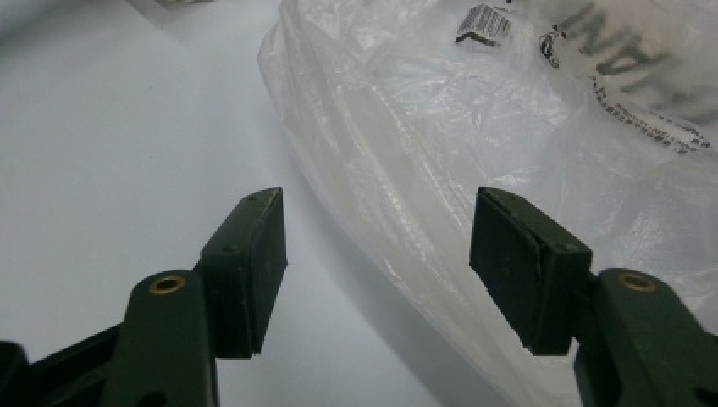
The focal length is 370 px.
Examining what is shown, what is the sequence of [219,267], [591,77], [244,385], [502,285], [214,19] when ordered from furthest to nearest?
[214,19] → [591,77] → [244,385] → [502,285] → [219,267]

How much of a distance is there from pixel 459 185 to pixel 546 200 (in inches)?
1.53

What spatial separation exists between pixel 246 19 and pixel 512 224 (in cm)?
29.9

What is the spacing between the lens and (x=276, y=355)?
0.15m

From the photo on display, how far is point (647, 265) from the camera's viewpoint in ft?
0.47

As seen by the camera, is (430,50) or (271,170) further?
(430,50)

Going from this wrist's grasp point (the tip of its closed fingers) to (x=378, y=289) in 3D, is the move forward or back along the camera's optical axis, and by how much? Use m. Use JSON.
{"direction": "forward", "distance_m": 0.049}

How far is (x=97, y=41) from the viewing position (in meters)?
0.33

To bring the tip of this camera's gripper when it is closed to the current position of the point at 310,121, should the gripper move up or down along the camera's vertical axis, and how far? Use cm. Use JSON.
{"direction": "up", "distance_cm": 3.9}

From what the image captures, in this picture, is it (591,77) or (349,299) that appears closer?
(349,299)

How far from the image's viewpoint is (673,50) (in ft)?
0.52

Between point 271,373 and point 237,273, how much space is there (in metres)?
0.10

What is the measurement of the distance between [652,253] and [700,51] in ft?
0.27

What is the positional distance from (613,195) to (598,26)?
0.307 ft

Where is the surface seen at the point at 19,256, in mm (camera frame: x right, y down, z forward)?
(-195, 31, 210)

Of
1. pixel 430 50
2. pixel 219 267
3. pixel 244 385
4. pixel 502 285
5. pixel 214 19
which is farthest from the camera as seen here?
pixel 214 19

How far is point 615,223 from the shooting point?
15.4 cm

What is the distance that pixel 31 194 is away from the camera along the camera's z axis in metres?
0.24

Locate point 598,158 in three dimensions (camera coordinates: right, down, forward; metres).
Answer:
(0.114, -0.021, 0.173)

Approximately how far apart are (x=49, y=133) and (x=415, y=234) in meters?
0.30

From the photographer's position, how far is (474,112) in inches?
8.03

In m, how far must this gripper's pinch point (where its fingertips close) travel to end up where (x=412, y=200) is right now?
0.01

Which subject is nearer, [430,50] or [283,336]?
[283,336]

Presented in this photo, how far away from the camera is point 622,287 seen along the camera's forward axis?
66 mm

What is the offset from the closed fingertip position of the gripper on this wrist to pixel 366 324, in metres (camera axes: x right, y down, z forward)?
(-0.005, 0.044, 0.041)

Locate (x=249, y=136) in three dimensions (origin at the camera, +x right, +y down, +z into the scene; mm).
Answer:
(-67, -41, 228)

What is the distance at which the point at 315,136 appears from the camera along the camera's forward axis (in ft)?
0.47
